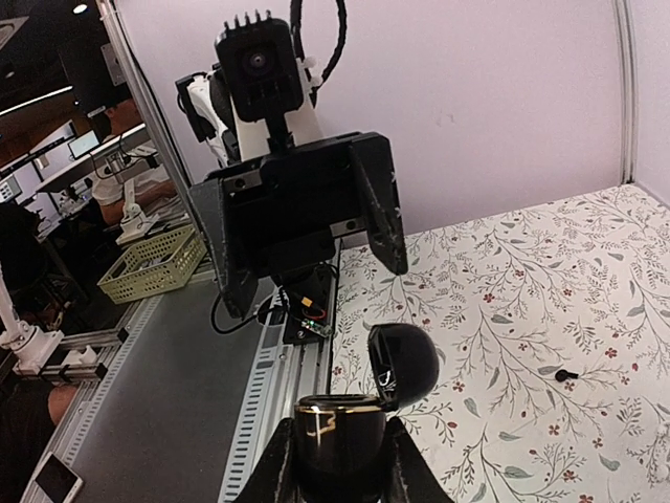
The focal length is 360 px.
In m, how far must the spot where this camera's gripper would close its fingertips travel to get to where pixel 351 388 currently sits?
0.385

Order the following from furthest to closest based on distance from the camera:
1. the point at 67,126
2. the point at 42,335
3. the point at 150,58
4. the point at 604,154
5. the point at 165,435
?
1. the point at 67,126
2. the point at 42,335
3. the point at 604,154
4. the point at 150,58
5. the point at 165,435

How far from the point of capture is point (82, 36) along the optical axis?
59.7 cm

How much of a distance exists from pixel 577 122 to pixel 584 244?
29.9 centimetres

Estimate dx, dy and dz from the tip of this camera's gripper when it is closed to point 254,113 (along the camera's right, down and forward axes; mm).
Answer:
(-41, -120, 72)

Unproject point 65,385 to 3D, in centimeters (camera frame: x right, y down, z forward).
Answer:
(-64.2, 32.1, 63.8)

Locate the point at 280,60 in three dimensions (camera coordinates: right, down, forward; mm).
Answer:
(-26, -89, 150)

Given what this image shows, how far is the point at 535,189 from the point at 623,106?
0.995ft

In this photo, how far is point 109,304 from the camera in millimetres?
2684

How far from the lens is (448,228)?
2.298 feet

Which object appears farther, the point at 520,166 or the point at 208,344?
the point at 520,166

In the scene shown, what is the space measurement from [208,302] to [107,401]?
308 mm

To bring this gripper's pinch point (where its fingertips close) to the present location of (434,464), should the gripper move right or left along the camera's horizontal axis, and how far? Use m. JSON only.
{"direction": "right", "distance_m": 0.106}

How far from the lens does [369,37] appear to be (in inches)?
22.68

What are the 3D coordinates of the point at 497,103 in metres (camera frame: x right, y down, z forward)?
(0.324, -0.293, 0.624)

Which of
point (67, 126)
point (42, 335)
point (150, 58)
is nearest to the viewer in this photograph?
point (150, 58)

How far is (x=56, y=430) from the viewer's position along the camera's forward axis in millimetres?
507

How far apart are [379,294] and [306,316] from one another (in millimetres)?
129

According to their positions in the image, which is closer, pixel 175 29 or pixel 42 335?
pixel 175 29

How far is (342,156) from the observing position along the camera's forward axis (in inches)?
7.39

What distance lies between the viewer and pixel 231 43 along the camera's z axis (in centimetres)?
13.8

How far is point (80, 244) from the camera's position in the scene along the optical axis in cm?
312.9

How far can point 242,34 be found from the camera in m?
0.137

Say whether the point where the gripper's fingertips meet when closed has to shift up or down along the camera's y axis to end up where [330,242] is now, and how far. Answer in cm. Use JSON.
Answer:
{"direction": "up", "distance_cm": 5.7}

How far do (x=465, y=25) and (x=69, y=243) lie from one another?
3.924 meters

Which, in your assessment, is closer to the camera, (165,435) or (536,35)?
(165,435)

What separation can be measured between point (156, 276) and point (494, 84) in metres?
0.883
